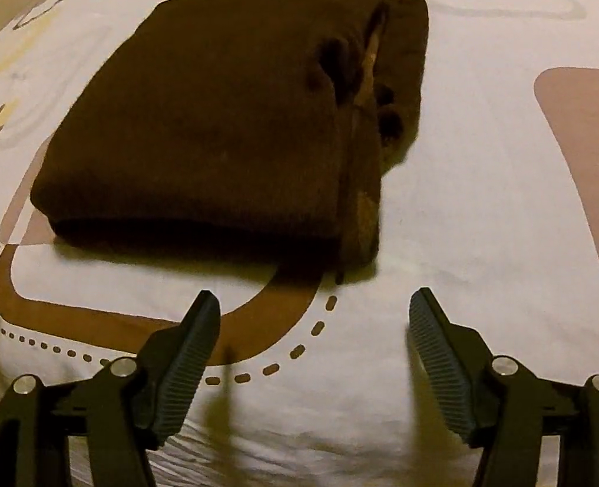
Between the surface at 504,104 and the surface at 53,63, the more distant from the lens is the surface at 53,63.
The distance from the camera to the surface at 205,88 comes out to 15 centimeters.
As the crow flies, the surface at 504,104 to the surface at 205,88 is 16 centimeters.
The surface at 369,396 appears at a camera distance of 12 centimeters.
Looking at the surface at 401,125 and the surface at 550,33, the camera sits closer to the surface at 401,125.
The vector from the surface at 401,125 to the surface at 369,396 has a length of 12 centimeters.
